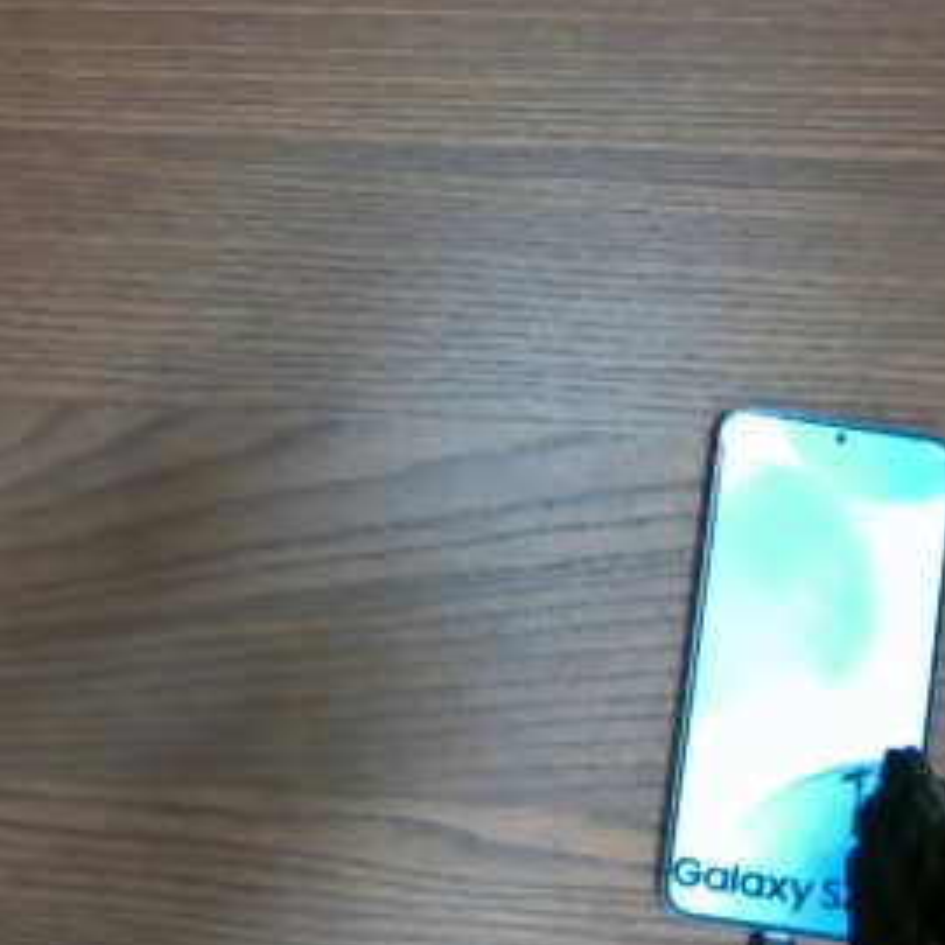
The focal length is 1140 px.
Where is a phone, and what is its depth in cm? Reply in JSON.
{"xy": [831, 491], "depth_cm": 35.5}
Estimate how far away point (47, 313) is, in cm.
37.1
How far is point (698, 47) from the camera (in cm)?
37.5
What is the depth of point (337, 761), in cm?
35.9
